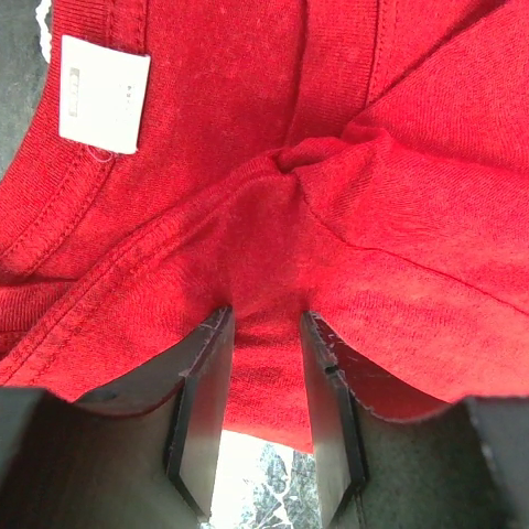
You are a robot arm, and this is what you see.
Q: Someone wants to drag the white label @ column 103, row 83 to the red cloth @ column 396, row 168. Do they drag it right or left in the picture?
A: Right
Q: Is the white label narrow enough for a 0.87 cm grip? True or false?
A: False
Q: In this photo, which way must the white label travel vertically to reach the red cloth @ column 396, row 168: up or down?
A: Down
